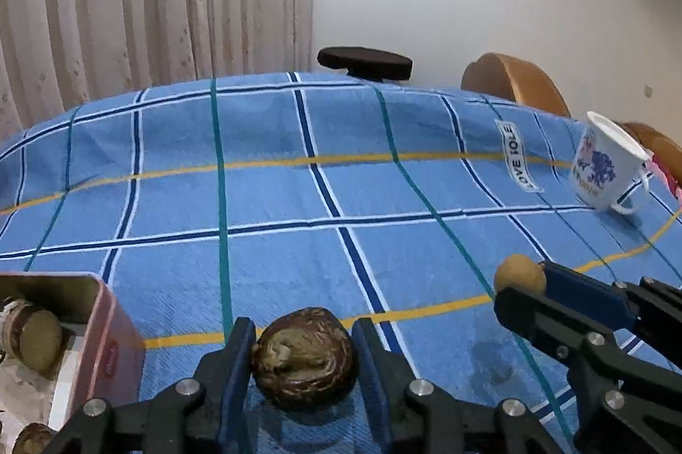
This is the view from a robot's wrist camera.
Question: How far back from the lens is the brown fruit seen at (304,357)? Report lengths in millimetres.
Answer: roughly 98 mm

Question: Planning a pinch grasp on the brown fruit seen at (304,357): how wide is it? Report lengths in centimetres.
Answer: roughly 3.5 cm

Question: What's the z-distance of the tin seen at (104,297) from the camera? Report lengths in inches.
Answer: roughly 4.4 in

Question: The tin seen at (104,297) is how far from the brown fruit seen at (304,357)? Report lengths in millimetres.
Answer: roughly 84 mm

